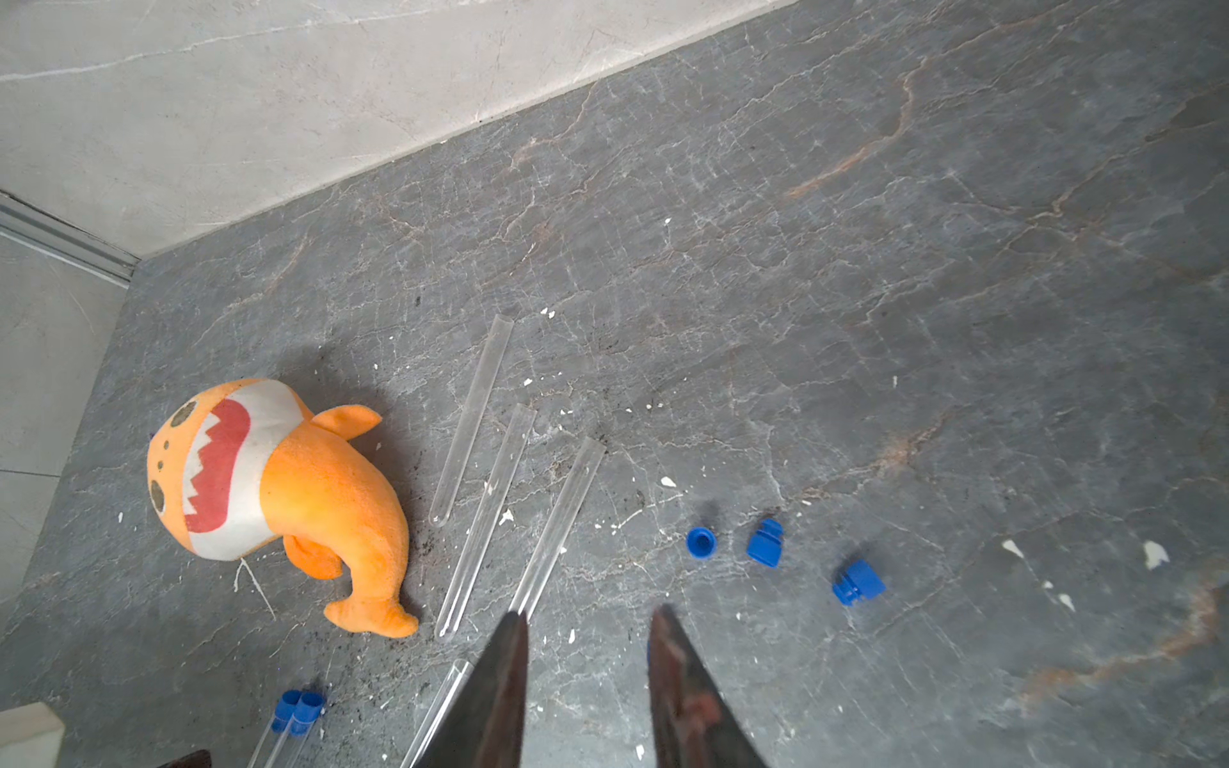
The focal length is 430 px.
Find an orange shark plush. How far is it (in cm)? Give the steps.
Pixel: (258, 473)
Endpoints: (165, 421), (408, 545)
Span in the image = √((408 - 165)² + (545 - 421)²) = 273 px
Physical span ≈ 18.5 cm
Distance from the camera = focal length · physical span / span in the image = 430 · 18.5 / 273 = 29.1 cm
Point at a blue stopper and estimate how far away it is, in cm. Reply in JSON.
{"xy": [859, 585], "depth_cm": 20.3}
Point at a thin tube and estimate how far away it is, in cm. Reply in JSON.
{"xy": [522, 414], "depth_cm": 30.0}
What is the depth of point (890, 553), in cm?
21.3
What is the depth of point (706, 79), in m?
0.338
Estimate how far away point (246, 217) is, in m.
0.532
